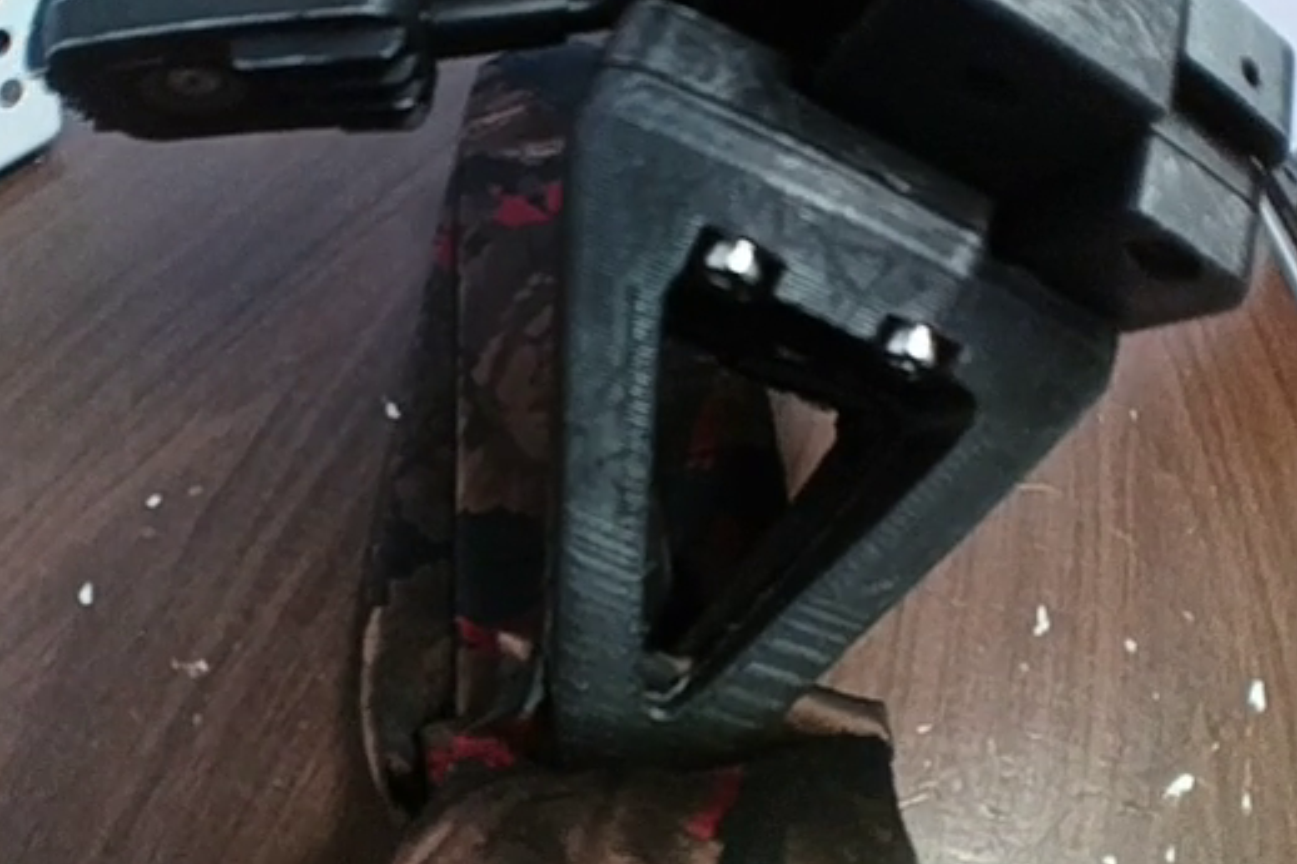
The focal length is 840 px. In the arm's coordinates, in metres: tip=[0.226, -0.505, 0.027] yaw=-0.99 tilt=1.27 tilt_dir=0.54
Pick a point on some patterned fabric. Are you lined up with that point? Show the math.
Patterned fabric: pixel (777, 855)
Spot straight below the gripper: (648, 817)
Gap right in the picture ≈ 0.010 m
Gap up in the picture ≈ -0.011 m
Picture right, in the arm's axes = (cos(yaw), sin(yaw)) = (cos(-0.99), sin(-0.99)) = (0.549, -0.836)
Picture up, in the arm's axes = (-sin(yaw), cos(yaw)) = (0.836, 0.549)
Move = gap right × picture right + gap up × picture up = 0.010 × (0.549, -0.836) + (-0.011) × (0.836, 0.549) = (-0.004, -0.014) m
New position = tip + move = (0.226, -0.505) + (-0.004, -0.014) = (0.222, -0.519) m
Distance to move = √((-0.004)² + (-0.014)²) = 0.015 m
Lined up (within 0.02 m)? 0.015 < 0.02, so yes
